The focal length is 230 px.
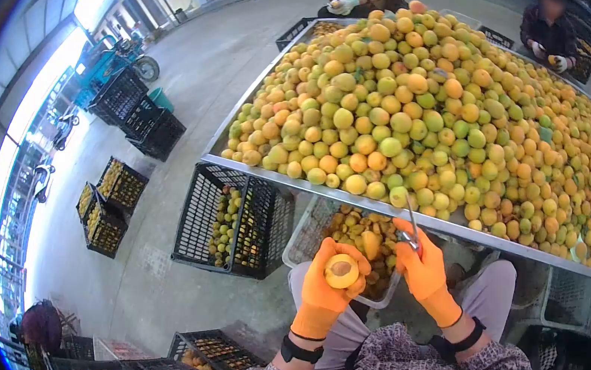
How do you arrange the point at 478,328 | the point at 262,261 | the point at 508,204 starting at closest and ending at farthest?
1. the point at 478,328
2. the point at 508,204
3. the point at 262,261

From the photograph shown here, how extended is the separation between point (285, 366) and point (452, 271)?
2.432ft

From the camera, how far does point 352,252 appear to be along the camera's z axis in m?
0.314

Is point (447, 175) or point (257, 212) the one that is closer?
point (447, 175)

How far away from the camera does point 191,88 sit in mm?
1867

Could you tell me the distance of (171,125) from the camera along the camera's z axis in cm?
149.8

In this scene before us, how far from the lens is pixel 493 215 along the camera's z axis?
404mm

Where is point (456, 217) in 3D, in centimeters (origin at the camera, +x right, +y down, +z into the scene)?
(39.1, 7.6, 45.7)

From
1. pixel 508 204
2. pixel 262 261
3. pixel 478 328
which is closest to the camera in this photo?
pixel 478 328

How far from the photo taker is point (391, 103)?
479mm

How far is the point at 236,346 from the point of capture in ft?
2.623

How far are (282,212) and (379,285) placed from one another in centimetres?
54.0

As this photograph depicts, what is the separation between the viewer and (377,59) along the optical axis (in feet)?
1.584

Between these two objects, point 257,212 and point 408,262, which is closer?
point 408,262

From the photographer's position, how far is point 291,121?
0.588m

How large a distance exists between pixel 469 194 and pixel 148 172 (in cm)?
191.8

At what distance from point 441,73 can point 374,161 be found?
0.281 m

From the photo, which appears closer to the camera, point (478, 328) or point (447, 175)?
point (478, 328)

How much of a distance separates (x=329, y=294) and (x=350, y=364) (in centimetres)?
23.2

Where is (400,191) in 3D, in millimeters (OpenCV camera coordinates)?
(229, 12, 467)

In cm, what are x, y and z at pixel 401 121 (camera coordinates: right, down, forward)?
(23.5, -14.7, 46.3)

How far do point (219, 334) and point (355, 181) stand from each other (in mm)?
909

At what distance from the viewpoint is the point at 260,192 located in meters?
1.035
